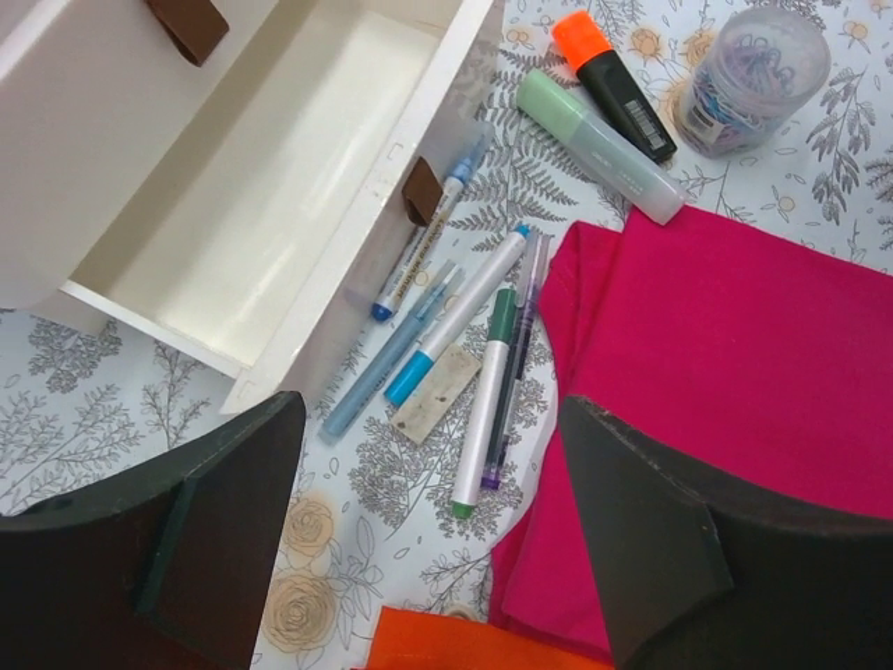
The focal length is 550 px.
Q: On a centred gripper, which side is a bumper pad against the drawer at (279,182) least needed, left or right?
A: right
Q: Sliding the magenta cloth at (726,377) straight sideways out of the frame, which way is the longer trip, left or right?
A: left
